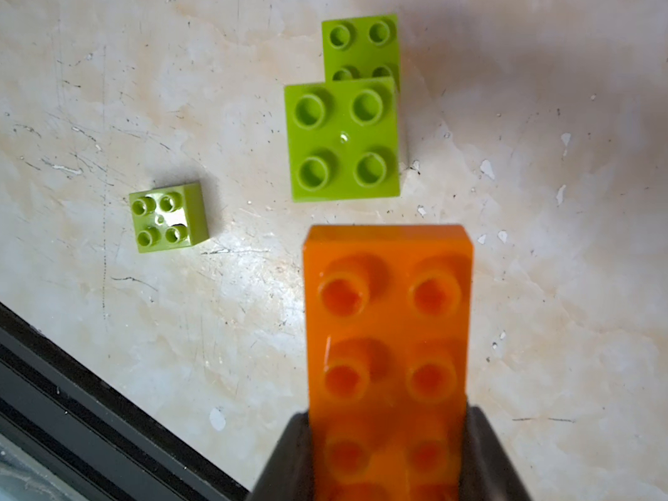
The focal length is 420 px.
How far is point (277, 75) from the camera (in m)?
0.24
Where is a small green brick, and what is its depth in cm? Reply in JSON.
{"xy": [167, 210], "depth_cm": 22.6}
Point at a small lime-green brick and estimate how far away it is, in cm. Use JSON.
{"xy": [360, 42], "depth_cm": 17.3}
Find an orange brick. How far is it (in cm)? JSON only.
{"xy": [385, 278], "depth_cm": 7.7}
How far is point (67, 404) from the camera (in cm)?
26.8
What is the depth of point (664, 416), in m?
0.23
